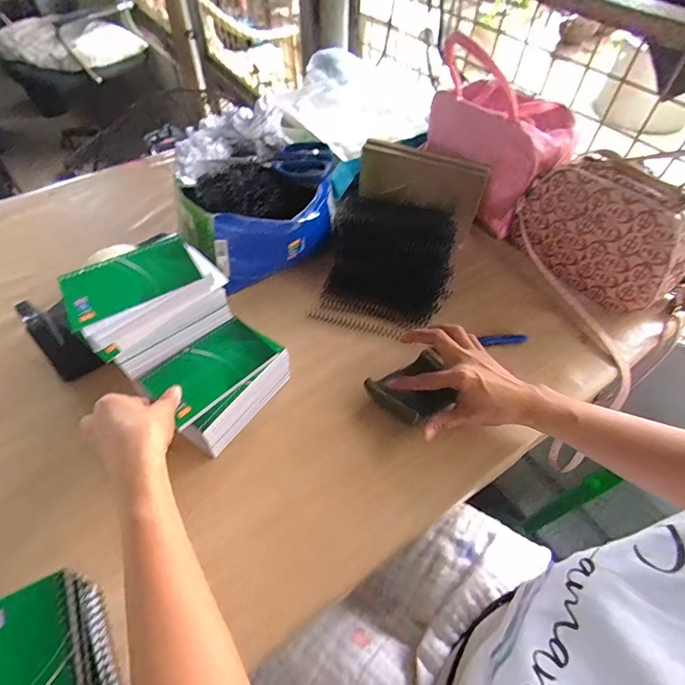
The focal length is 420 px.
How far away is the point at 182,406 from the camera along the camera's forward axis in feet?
1.386

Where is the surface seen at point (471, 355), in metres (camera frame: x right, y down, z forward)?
(0.143, 0.015, 0.469)

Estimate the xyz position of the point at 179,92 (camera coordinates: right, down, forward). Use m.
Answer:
(-0.963, -1.474, 2.396)

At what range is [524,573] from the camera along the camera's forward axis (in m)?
0.518

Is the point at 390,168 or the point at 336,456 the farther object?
the point at 390,168

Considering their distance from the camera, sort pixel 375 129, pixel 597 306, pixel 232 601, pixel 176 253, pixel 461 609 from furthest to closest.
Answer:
pixel 375 129 → pixel 597 306 → pixel 461 609 → pixel 176 253 → pixel 232 601

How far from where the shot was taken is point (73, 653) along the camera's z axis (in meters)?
0.288

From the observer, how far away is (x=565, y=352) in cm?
57.0

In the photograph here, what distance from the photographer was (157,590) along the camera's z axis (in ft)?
0.868

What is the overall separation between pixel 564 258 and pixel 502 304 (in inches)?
4.57

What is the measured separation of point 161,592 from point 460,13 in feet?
3.072

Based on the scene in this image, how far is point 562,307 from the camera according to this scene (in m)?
0.609

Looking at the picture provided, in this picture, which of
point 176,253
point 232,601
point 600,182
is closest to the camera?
point 232,601

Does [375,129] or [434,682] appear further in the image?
[375,129]

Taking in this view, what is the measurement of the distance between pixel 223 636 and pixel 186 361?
10.67 inches

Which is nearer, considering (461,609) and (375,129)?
(461,609)

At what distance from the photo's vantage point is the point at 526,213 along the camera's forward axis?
0.641m

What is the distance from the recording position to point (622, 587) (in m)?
0.236

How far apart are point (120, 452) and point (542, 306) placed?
0.575 metres

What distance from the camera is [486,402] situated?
0.449 m

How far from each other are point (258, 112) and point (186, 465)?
493 mm

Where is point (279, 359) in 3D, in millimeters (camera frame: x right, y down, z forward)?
(-72, 19, 469)

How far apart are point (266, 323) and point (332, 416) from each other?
17.0 cm
